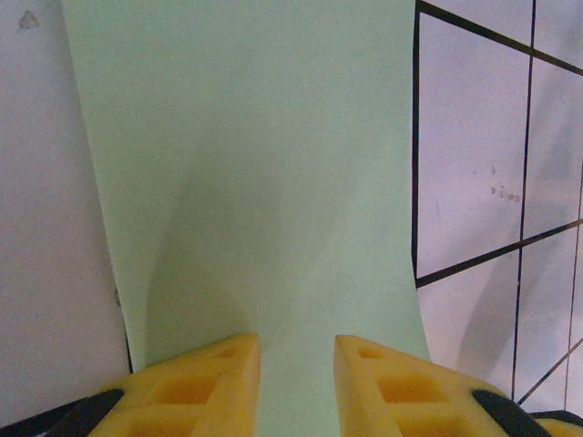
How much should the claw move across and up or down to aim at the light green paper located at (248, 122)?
0.012 meters to the left, 0.055 meters up
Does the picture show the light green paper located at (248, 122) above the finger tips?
yes
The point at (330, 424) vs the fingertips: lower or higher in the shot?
lower
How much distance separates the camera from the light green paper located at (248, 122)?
around 0.088 meters
